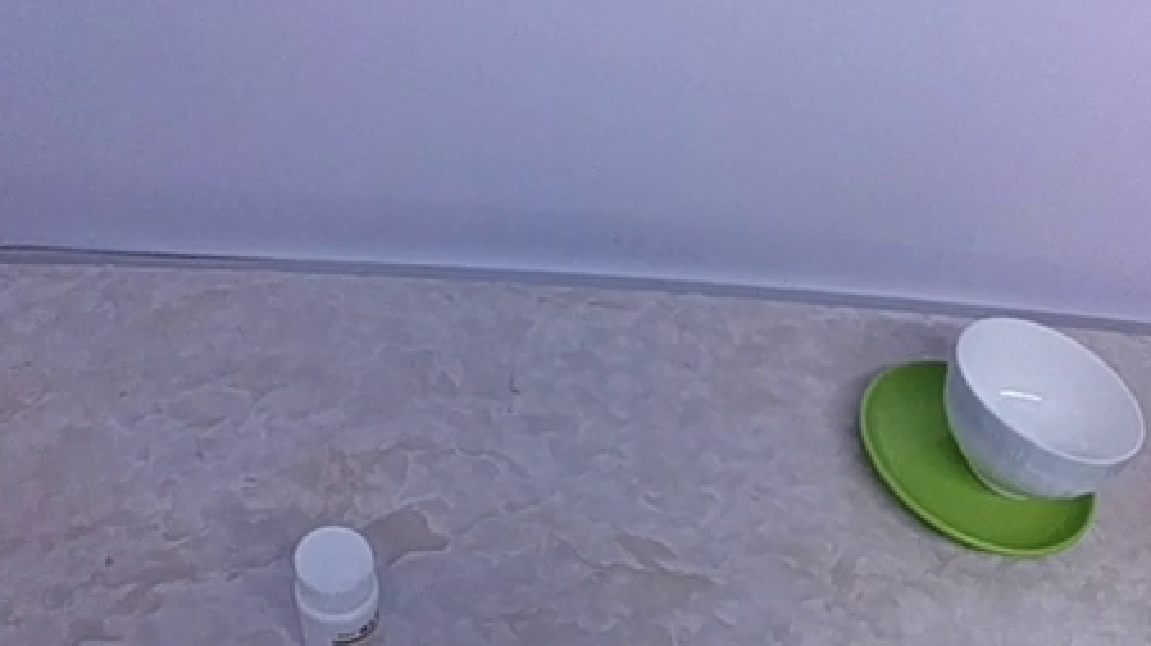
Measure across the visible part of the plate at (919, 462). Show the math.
Real size ≈ 14.2 cm
Edges: (870, 387), (1056, 551)
Apparent size = √((1056 - 870)² + (551 - 387)²) = 248 px
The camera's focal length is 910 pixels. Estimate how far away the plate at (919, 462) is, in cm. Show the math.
Depth = focal length × real size / apparent size = 910 × 14.2 / 248 = 52.1 cm
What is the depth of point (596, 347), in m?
0.513
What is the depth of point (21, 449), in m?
0.353
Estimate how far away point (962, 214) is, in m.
0.630
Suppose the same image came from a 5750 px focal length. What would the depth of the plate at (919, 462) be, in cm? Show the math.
Depth = focal length × real size / apparent size = 5750 × 14.2 / 248 = 329.2 cm
